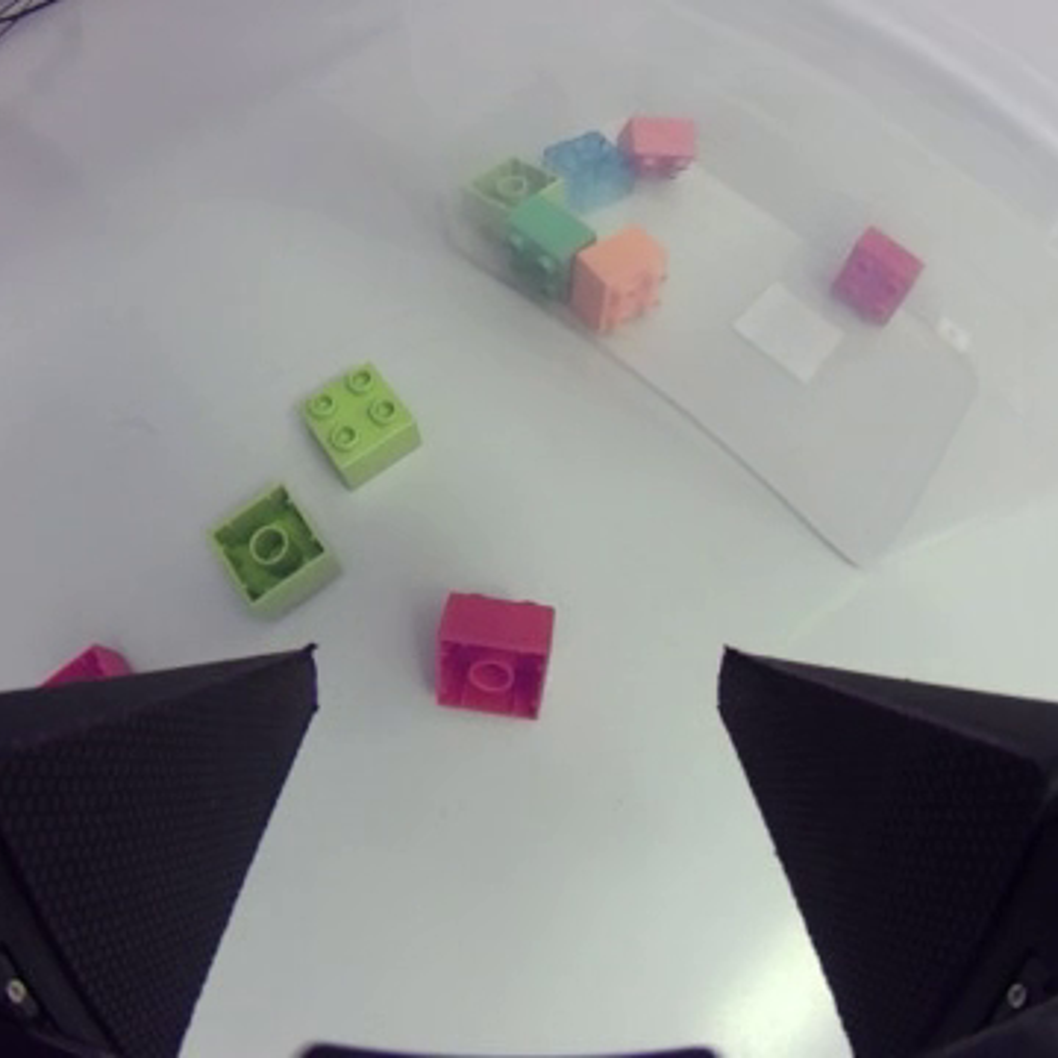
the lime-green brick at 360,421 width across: 3.0 cm.
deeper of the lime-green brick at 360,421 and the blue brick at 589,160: The lime-green brick.
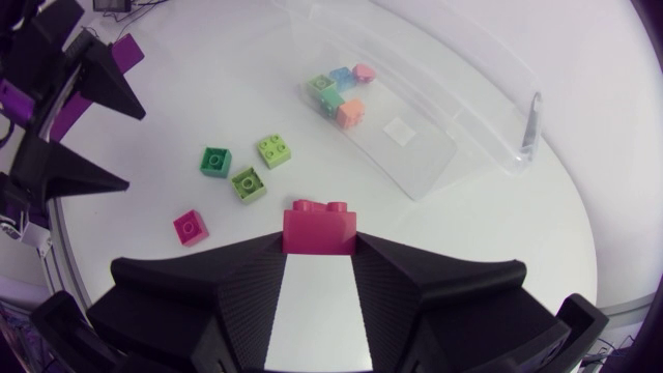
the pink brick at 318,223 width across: 2.9 cm.
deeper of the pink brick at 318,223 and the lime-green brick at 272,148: The lime-green brick.
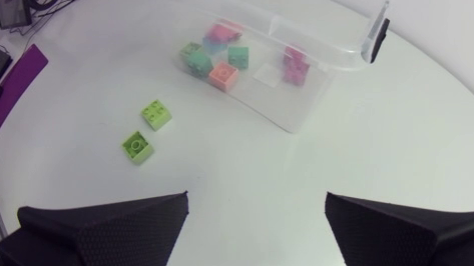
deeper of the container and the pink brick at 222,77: The container.
